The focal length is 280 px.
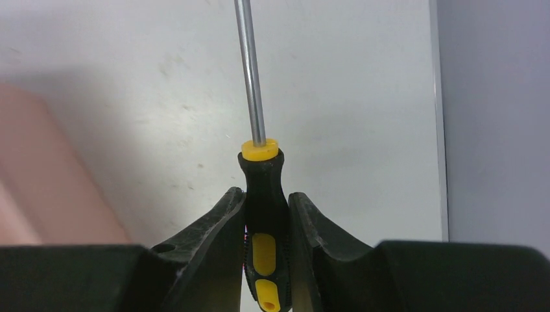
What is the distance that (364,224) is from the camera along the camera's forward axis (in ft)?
1.239

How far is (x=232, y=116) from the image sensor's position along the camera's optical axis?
1.136ft

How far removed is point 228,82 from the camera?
34.1cm

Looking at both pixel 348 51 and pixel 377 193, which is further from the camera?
pixel 377 193

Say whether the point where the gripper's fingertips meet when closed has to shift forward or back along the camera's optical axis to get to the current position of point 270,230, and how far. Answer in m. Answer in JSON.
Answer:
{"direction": "back", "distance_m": 0.021}

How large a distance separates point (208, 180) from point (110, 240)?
12.6 centimetres

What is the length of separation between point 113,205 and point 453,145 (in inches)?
17.52

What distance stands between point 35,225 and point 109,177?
135mm

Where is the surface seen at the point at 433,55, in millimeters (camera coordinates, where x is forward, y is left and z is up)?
(359, -207, 129)

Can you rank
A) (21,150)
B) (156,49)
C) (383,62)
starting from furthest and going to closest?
(383,62) > (156,49) > (21,150)

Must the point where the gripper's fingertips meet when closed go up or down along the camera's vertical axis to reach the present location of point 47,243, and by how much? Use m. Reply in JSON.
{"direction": "down", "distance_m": 0.049}

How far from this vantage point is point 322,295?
60 mm

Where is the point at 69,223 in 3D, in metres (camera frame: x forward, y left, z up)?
(0.254, 0.186, -0.062)

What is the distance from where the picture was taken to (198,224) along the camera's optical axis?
3.48 inches

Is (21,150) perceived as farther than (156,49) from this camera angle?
No

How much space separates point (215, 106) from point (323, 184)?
0.168 metres

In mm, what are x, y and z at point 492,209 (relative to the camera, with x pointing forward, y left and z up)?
(324, -256, -63)

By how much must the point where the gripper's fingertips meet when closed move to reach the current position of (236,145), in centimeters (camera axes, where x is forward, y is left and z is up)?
(20.2, 4.2, 3.1)

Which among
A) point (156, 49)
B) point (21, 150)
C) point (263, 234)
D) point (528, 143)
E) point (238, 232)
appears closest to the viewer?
point (238, 232)

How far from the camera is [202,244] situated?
0.234ft

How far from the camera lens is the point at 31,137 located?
273 millimetres

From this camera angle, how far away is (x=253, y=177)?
125 millimetres

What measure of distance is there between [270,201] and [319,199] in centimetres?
25.2

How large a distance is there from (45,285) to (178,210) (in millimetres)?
344

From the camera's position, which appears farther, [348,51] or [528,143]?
[348,51]

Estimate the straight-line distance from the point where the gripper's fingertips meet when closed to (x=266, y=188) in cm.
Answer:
2.4

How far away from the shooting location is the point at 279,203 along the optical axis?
128mm
